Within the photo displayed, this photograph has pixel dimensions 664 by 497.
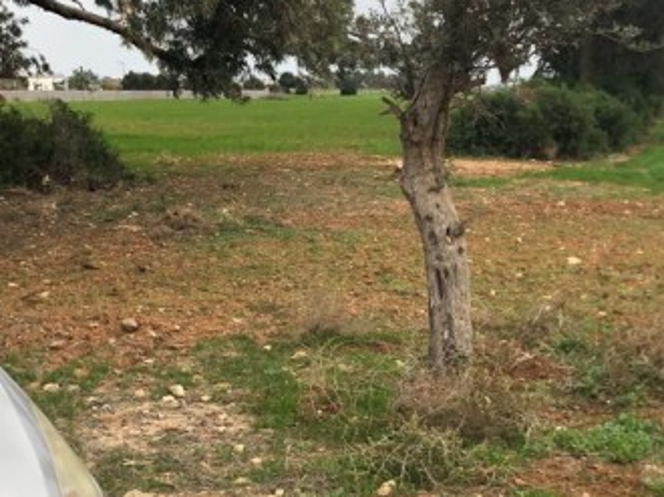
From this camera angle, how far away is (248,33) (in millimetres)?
16722

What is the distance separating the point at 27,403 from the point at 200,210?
1209 cm

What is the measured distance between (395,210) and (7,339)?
30.4 ft

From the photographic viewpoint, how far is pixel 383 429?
5.58 m

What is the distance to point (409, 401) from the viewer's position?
550cm

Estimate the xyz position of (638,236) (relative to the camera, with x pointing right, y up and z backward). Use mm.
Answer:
(4170, 163, -13759)

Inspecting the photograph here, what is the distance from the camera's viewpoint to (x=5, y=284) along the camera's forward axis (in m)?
9.81

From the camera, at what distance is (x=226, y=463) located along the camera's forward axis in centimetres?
537

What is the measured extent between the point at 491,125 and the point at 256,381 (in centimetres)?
2174

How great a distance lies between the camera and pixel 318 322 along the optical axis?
7739 millimetres

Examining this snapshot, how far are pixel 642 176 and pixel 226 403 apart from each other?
1957 cm

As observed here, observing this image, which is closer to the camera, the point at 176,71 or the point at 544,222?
the point at 544,222

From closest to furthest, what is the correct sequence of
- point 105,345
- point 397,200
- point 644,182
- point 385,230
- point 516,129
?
point 105,345 < point 385,230 < point 397,200 < point 644,182 < point 516,129

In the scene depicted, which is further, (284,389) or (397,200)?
(397,200)

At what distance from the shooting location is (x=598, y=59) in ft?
134

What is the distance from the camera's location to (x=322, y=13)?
705 inches

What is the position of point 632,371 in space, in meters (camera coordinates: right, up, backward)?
(1.91, -0.78, -6.45)

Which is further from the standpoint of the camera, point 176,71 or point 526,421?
point 176,71

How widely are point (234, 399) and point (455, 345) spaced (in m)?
1.39

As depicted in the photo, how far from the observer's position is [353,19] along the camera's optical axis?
249 inches

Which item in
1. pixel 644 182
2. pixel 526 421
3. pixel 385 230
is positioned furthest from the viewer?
pixel 644 182

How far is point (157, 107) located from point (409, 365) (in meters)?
66.6

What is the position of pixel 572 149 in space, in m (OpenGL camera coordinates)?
(6.90, 2.83, -29.17)
